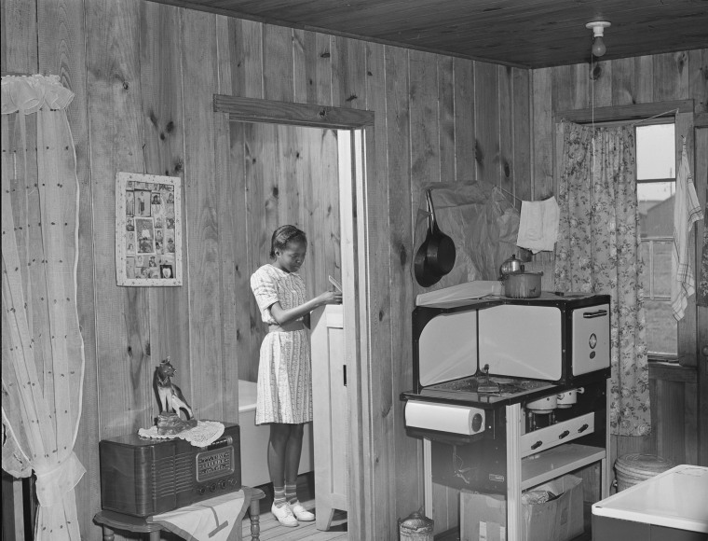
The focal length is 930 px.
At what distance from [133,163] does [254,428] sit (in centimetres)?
226

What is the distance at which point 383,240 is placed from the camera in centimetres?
418

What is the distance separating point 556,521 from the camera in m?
4.19

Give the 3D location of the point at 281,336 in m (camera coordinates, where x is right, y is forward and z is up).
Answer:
(-0.37, 4.78, -0.34)

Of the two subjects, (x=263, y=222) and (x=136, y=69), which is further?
(x=263, y=222)

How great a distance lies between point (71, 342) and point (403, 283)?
178 centimetres

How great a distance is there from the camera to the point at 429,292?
441cm

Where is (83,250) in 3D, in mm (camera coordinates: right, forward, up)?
(-881, 3014, 65)

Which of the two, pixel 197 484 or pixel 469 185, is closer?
pixel 197 484

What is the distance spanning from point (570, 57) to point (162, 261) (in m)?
2.59

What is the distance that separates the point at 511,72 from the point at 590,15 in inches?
49.6

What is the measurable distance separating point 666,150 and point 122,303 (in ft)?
10.1

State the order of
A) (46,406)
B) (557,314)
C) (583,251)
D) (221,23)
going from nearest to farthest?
(46,406) < (221,23) < (557,314) < (583,251)

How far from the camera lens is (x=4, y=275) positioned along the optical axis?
270 centimetres

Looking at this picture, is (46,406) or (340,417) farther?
(340,417)

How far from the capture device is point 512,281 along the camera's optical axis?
442 centimetres

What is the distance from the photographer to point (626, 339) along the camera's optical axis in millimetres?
4812

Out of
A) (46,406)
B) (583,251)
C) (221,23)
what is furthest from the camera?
(583,251)

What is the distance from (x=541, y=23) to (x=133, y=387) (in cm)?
222

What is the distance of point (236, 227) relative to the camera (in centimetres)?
546

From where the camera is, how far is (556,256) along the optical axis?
5047mm

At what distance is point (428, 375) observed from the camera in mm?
4176

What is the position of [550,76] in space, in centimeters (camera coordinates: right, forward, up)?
(107, 507, 106)
